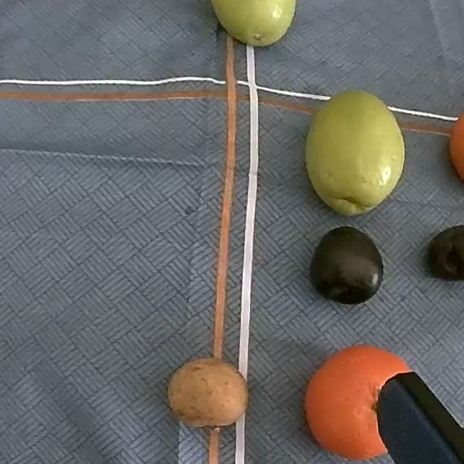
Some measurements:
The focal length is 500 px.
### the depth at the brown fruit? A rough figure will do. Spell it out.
sixteen centimetres

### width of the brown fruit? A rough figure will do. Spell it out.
three centimetres

